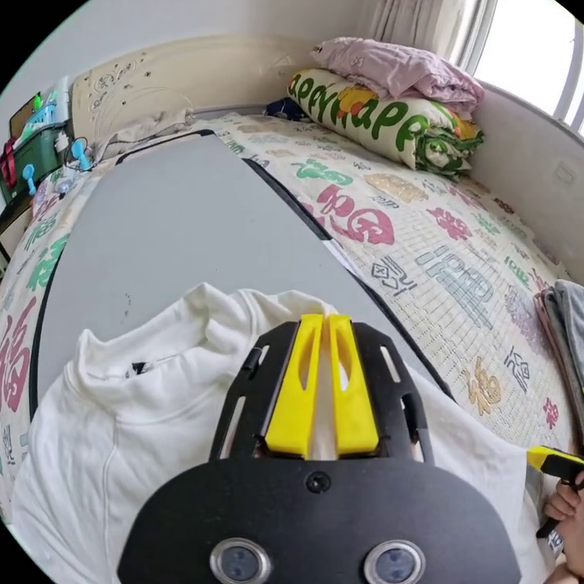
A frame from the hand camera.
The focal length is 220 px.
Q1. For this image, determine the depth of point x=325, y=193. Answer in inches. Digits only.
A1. 18.3

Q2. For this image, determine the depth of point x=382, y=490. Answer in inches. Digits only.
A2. 1.4

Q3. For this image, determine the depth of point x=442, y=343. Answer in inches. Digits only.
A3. 9.3

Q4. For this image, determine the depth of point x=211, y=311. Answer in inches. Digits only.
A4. 8.8

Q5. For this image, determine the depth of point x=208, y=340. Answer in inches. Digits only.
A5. 8.2

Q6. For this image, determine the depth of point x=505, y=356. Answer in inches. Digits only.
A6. 8.8

